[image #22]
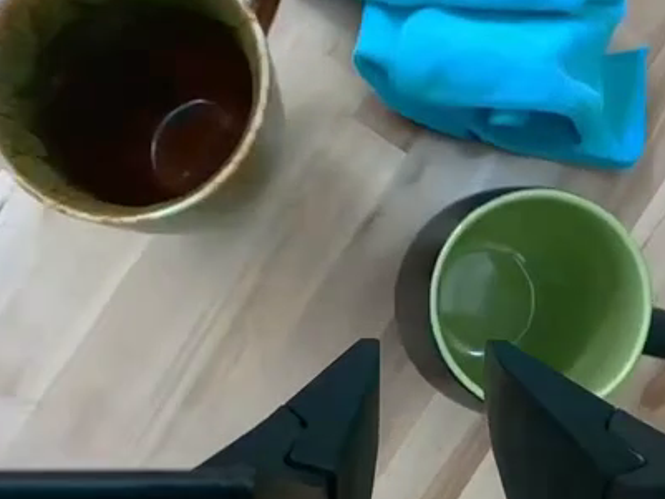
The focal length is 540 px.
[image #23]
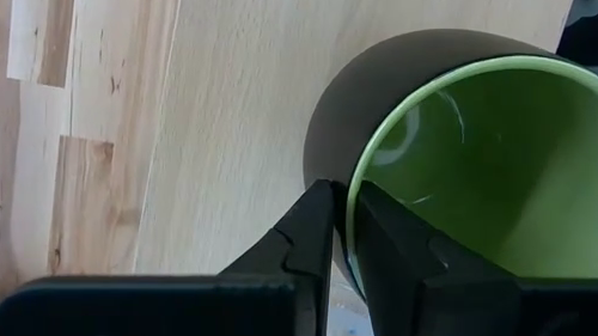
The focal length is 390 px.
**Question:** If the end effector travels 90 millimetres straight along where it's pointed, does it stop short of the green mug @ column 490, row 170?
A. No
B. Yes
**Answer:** A

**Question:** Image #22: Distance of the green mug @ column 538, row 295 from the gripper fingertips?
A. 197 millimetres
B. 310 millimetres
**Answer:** A

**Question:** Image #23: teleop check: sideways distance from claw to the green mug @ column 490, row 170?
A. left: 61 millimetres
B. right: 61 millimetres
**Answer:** B

